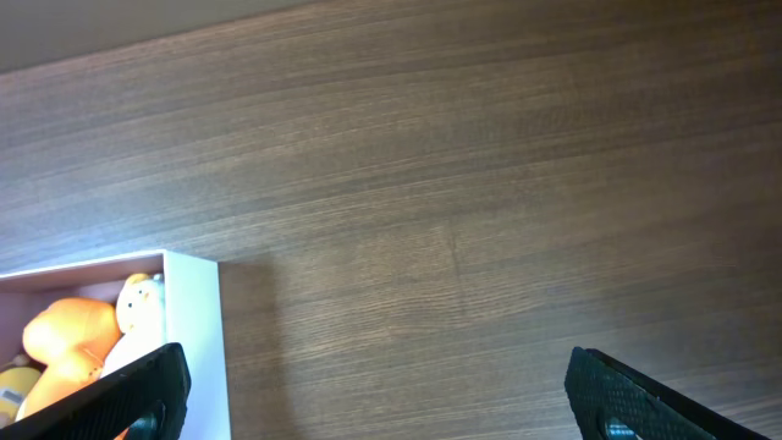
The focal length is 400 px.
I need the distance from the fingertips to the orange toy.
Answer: Close to 35.6 cm.
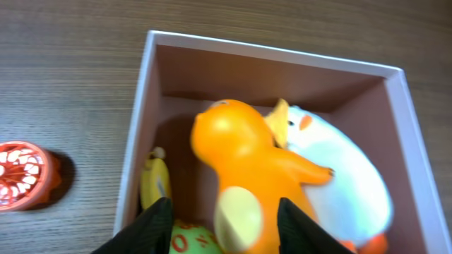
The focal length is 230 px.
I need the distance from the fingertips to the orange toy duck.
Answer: Close to 6.5 cm.
